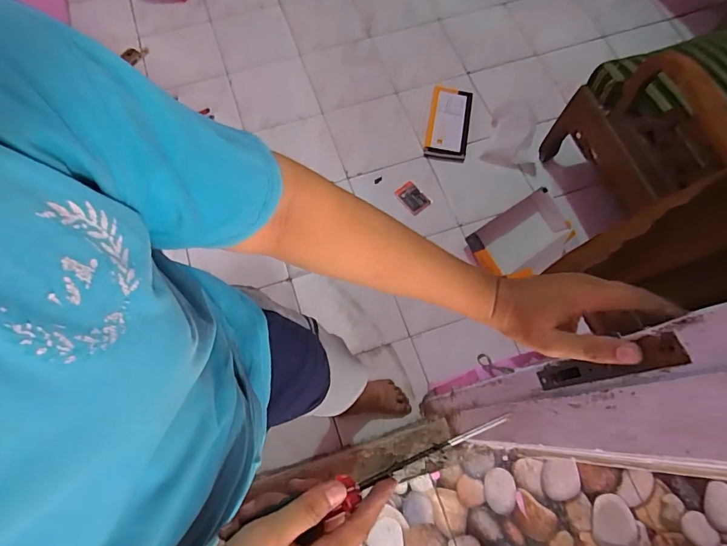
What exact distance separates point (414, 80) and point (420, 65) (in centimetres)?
7.5

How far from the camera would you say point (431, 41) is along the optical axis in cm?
179.1

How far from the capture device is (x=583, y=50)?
181.3cm

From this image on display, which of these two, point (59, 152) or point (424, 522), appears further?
point (424, 522)

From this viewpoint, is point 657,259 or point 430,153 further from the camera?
point 430,153

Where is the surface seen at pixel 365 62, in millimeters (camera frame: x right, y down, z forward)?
(5, -836, 1735)

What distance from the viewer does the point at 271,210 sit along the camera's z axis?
0.346 metres

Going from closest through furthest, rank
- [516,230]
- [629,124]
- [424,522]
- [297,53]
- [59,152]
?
1. [59,152]
2. [424,522]
3. [629,124]
4. [516,230]
5. [297,53]

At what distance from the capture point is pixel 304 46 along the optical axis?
1.777 m

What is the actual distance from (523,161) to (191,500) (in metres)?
1.521

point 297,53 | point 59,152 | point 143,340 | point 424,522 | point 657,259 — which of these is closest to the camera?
point 59,152

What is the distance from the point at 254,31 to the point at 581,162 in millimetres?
1347

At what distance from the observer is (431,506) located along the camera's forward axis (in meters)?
0.906

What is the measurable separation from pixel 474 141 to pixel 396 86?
0.384 metres

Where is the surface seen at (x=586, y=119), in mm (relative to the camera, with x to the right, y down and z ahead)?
(660, -457, 1336)

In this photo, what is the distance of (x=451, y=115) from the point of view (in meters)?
1.620

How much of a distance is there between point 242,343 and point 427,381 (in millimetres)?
889

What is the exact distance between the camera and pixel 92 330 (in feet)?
0.622

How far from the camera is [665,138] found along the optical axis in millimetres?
1172

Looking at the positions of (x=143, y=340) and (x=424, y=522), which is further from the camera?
(x=424, y=522)

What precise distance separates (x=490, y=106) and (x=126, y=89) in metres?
1.642

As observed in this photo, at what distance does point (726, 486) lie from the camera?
952mm

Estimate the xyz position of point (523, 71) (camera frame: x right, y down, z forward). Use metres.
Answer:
(0.620, -0.785, 1.743)
